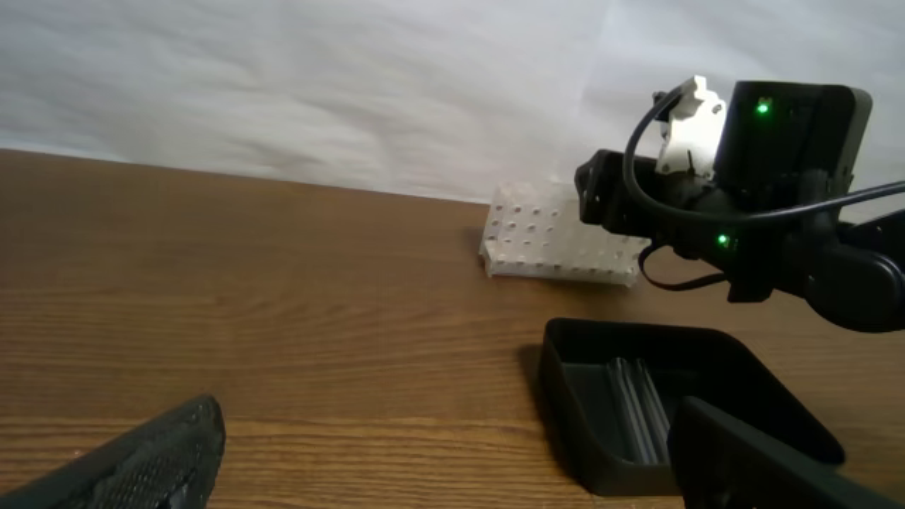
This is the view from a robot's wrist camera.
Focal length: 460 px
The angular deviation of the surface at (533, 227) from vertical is 3 deg.
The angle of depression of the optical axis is 30 deg.
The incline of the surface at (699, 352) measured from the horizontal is 82 deg.
